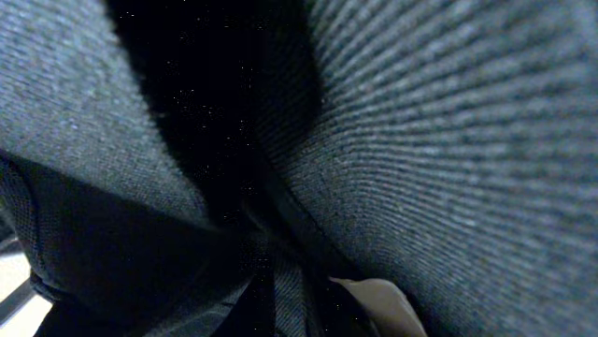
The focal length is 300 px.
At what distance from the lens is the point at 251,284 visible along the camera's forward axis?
0.251 ft

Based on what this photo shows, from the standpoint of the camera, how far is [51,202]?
0.386 ft

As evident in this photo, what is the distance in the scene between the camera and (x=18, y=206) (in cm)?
11.5
